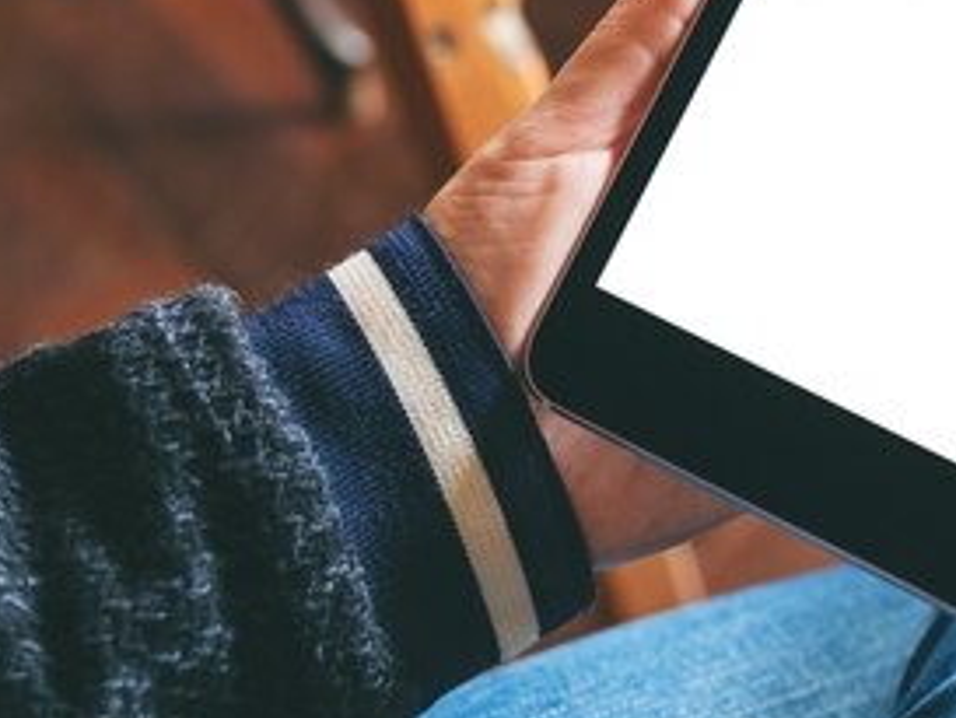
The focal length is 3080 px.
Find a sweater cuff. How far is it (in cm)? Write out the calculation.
Pixel: (428, 457)
Edges: (348, 260), (513, 656)
Apparent span = √((513 − 348)² + (656 − 260)²) = 429 px
True span ≈ 7.2 cm
Depth = focal length × true span / apparent span = 3080 × 7.2 / 429 = 51.7 cm
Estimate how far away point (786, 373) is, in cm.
52.1
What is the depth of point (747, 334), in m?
0.526
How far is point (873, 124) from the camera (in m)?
0.533
